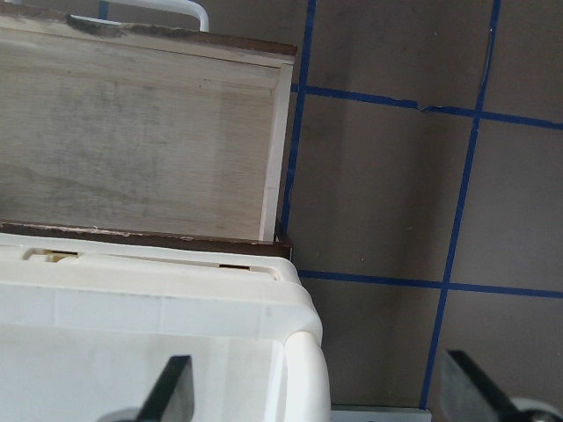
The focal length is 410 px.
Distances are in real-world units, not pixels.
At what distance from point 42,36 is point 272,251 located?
25.5 centimetres

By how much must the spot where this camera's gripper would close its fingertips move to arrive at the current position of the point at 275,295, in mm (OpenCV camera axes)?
(-16, -10, 75)

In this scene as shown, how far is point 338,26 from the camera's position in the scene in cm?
50.5

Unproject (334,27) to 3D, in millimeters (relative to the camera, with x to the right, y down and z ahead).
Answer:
(65, -229, 505)

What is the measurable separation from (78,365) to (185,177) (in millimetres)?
196

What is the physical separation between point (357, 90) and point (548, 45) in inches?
10.40

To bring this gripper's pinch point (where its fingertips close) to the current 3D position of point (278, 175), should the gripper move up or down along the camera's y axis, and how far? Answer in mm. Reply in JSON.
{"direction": "up", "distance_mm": 90}

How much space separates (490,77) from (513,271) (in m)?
0.271

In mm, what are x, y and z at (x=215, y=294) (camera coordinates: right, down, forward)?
(-37, 45, 227)

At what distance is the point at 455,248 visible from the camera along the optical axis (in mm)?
567

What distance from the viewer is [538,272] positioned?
1.921 feet

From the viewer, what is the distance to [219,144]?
0.396 metres

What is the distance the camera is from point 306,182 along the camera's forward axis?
0.532 m

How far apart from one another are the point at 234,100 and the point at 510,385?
578 mm

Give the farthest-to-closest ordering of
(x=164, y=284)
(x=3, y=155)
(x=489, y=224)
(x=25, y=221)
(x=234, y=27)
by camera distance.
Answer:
(x=489, y=224), (x=234, y=27), (x=3, y=155), (x=25, y=221), (x=164, y=284)

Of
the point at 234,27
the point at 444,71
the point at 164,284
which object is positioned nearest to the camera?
the point at 164,284

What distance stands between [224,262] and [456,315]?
42.2 centimetres

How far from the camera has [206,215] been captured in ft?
1.308

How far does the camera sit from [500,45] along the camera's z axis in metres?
0.528

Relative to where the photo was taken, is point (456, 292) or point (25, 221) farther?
point (456, 292)

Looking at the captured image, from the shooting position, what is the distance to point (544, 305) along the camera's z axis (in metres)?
0.596

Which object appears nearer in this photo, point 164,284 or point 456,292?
point 164,284

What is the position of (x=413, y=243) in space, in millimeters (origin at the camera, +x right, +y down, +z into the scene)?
(178, 43, 559)

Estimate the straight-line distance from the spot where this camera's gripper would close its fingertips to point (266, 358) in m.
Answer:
0.093

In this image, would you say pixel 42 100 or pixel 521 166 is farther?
pixel 521 166

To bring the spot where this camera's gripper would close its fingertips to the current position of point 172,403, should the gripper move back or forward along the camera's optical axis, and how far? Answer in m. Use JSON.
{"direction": "back", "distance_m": 0.041}

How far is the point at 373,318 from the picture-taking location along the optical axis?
570 mm
